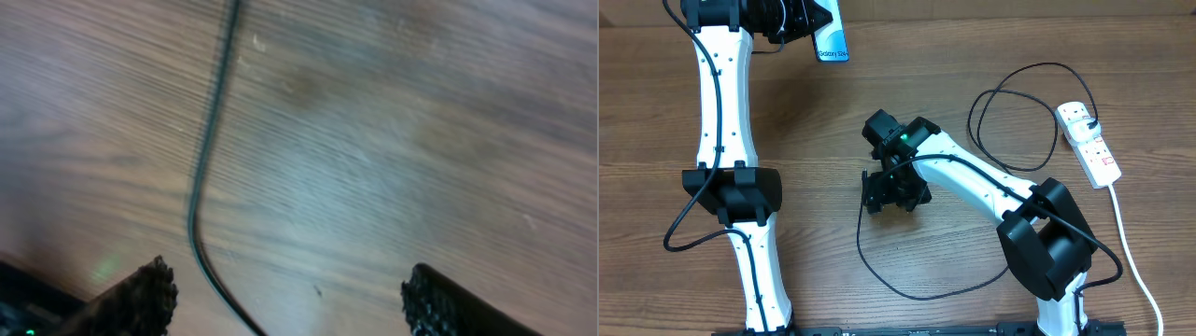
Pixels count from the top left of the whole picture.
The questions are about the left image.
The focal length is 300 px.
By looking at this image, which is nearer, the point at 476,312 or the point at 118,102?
the point at 476,312

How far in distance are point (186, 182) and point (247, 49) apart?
84 millimetres

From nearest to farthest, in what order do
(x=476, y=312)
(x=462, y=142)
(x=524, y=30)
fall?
1. (x=476, y=312)
2. (x=524, y=30)
3. (x=462, y=142)

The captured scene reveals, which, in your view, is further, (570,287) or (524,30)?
(570,287)

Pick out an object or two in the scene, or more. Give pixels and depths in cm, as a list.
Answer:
- charger [203,158]: 15.5 cm

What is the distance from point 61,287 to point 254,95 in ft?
0.99

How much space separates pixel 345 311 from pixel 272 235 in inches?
2.59

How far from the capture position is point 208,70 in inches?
5.10

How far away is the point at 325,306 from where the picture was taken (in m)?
0.18

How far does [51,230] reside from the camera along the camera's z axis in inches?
9.49

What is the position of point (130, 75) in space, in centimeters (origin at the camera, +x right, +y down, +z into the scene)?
(-7.9, -4.4, 14.3)

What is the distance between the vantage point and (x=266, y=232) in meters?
0.17

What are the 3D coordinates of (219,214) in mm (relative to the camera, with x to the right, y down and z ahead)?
(-43, 27, 172)

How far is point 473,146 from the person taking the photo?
0.11 metres

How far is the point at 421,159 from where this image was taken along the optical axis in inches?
4.76

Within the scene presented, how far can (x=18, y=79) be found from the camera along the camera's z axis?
0.549 ft

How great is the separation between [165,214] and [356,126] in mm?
131

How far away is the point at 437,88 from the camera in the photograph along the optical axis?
0.11 m
